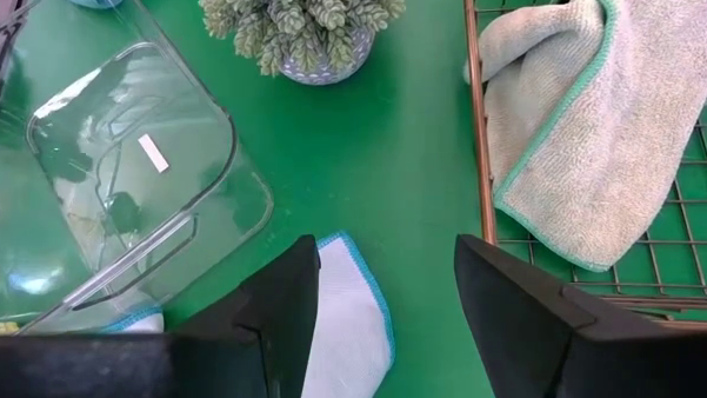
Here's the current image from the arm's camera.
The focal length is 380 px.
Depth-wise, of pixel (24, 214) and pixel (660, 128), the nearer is pixel (660, 128).
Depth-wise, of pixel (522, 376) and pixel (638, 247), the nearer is pixel (522, 376).
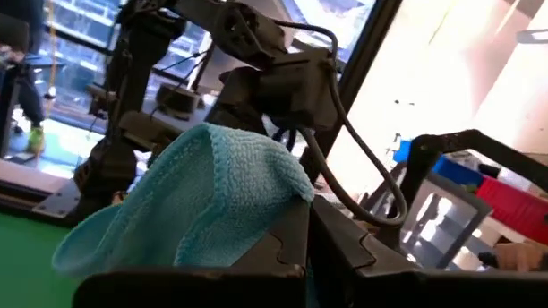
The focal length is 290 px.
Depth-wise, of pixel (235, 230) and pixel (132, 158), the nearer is pixel (235, 230).
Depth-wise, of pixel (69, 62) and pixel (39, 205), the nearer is pixel (39, 205).
